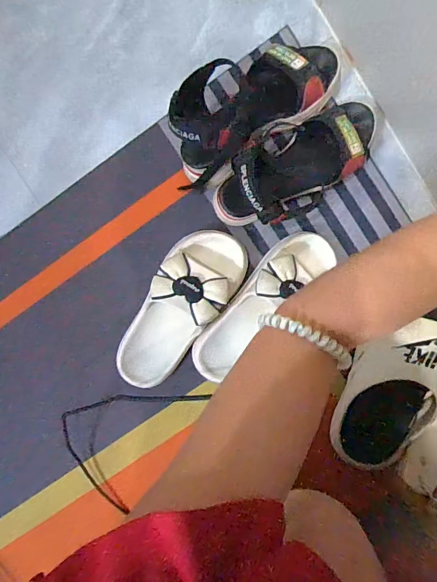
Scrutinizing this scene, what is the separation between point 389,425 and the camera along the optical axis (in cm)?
52.0

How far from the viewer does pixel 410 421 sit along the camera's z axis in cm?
51.0

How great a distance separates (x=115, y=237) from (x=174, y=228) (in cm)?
8.1

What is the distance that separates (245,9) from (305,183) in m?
0.258

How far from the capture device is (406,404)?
20.15 inches

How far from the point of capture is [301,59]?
446 mm

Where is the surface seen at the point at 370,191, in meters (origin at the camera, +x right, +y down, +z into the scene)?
(0.209, -0.138, 0.524)

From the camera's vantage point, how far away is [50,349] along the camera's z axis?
1.596 ft

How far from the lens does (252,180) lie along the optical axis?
19.78 inches

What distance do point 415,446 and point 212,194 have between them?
43.8cm

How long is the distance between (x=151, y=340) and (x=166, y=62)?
0.398 m

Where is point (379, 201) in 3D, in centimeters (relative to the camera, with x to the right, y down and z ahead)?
(22.3, -12.4, 52.5)

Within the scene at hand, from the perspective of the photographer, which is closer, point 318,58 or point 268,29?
point 318,58

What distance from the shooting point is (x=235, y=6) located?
1.722ft

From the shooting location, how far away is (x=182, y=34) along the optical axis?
538 millimetres

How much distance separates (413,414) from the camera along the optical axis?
1.674 ft

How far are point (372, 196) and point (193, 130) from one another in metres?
0.259

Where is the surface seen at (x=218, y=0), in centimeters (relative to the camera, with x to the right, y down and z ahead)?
(0.0, -40.0, 52.2)

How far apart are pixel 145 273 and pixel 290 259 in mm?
202

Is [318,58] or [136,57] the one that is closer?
[318,58]
